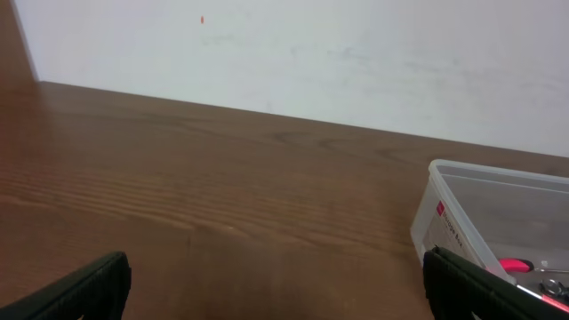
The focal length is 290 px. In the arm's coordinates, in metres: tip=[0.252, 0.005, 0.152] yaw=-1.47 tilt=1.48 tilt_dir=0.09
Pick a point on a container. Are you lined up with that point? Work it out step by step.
Container: pixel (492, 213)
Going straight down, the gripper lands: below the image
Offset right in the image ≈ 0.273 m
Offset up in the image ≈ 0.205 m
Image right, in the arm's axes = (cos(yaw), sin(yaw)) = (cos(-1.47), sin(-1.47)) = (0.101, -0.995)
Image up, in the arm's axes = (-sin(yaw), cos(yaw)) = (0.995, 0.101)
Move = offset right × image right + offset up × image up = 0.273 × (0.101, -0.995) + 0.205 × (0.995, 0.101) = (0.232, -0.251) m
Target = tip + move = (0.252, 0.005) + (0.232, -0.251) = (0.484, -0.246) m
Distance to move = √(0.232² + (-0.251)²) = 0.342 m
Lined up (within 0.02 m)? 0.342 ≥ 0.02, so no
